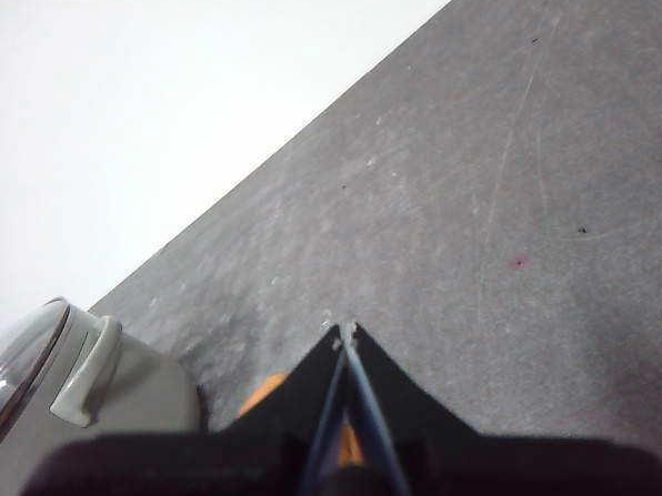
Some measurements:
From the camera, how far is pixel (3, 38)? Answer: Estimated at 28.4 in.
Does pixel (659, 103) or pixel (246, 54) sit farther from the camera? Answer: Pixel (246, 54) is further away.
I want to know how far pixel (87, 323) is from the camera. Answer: Estimated at 14.6 in.
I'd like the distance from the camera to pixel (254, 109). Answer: Approximately 30.6 in.
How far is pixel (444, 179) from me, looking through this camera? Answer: It's 15.6 in away.
